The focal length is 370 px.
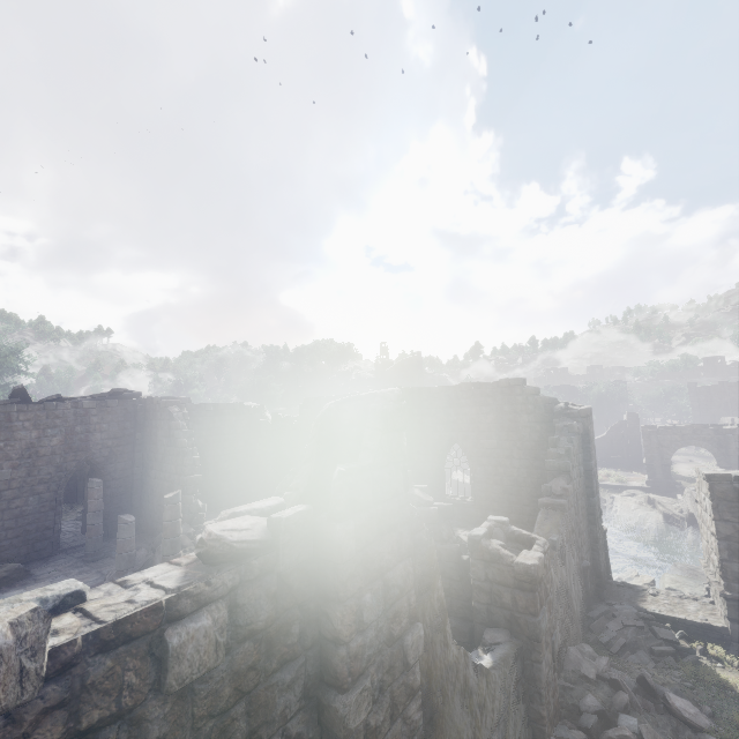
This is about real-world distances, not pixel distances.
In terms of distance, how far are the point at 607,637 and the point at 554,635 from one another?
19.2 feet

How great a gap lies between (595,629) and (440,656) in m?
10.8

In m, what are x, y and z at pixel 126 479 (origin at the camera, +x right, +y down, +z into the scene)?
(-12.75, 5.78, 19.38)

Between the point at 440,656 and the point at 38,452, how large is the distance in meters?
19.9

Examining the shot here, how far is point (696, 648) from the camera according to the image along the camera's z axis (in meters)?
11.6

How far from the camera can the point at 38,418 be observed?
16953 mm

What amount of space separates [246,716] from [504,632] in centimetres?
644

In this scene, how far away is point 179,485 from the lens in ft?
55.9

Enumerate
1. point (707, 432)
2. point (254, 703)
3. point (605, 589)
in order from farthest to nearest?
point (707, 432)
point (605, 589)
point (254, 703)

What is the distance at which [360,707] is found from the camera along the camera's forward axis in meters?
3.32

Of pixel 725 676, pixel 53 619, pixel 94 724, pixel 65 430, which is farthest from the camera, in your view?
pixel 65 430

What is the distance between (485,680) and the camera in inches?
235

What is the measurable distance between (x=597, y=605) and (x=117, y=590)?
16426 mm

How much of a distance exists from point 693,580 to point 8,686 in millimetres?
28349

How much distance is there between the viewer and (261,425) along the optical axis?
2630 centimetres

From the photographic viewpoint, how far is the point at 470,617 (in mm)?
8484

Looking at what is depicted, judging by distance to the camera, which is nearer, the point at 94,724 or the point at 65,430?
the point at 94,724

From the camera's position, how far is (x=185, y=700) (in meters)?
2.49

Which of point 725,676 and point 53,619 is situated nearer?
point 53,619

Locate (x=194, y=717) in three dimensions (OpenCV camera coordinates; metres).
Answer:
(-1.20, 2.39, 2.53)

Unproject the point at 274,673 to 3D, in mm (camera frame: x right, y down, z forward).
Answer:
(-789, 2519, 3059)

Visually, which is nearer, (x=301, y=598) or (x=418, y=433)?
(x=301, y=598)

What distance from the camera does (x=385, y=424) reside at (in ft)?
13.8
